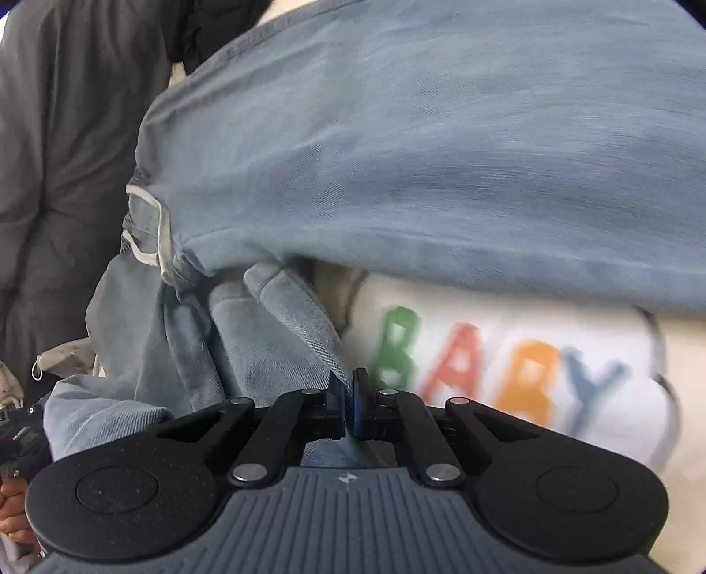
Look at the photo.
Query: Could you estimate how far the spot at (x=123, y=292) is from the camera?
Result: 37.2cm
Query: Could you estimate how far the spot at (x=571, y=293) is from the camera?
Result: 11.2cm
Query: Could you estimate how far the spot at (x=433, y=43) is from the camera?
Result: 15.8cm
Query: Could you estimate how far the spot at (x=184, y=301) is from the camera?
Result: 20.5cm
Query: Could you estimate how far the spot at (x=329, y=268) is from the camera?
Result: 19.0cm
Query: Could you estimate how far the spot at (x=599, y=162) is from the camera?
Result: 10.5cm
